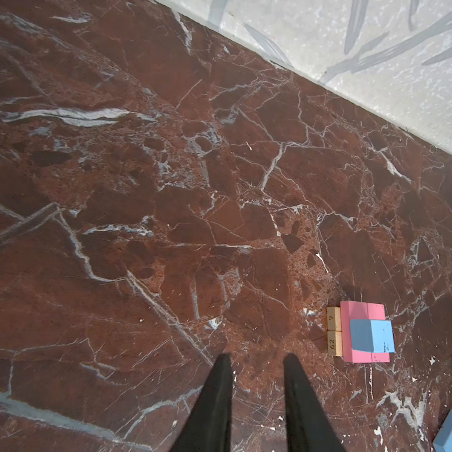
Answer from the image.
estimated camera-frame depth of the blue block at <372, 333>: 25 centimetres
